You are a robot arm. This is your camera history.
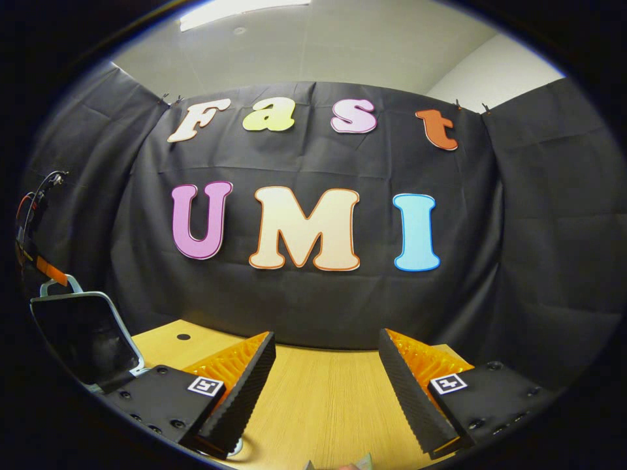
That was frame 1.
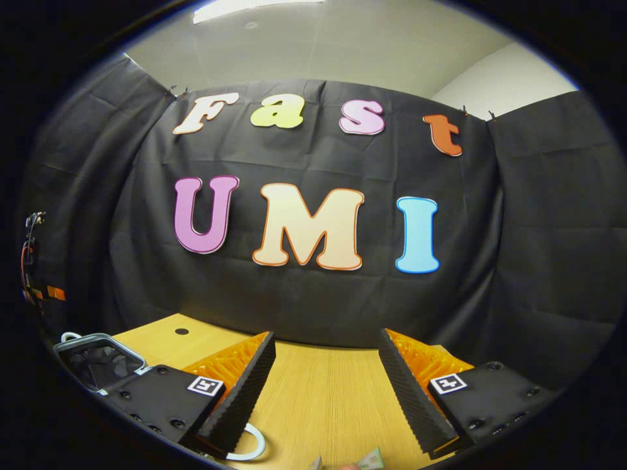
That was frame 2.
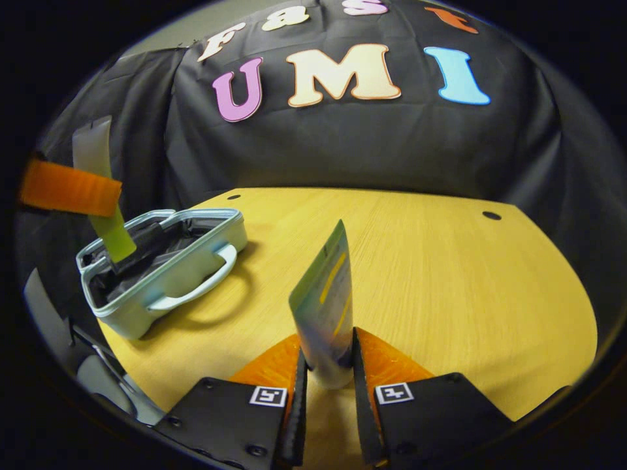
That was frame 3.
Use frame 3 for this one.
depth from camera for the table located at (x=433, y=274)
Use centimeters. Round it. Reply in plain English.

Somewhere near 27 centimetres.

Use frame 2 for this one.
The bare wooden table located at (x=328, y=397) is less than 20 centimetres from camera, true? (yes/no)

No

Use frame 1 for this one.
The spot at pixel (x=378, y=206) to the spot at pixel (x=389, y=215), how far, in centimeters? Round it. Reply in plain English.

~5 centimetres

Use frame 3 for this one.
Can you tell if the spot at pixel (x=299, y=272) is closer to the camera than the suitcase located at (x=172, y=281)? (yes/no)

No

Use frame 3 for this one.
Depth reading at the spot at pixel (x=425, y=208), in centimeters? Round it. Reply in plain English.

The depth is 49 centimetres.

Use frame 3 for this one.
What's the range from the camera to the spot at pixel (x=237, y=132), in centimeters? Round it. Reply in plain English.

73 centimetres from the camera.

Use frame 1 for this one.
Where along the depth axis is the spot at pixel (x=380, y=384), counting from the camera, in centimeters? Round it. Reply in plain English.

It's about 43 centimetres away.

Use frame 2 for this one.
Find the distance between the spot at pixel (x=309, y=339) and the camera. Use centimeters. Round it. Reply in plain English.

Estimated at 67 centimetres.

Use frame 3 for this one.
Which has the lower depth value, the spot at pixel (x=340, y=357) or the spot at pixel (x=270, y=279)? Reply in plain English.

The spot at pixel (x=340, y=357), it seems.

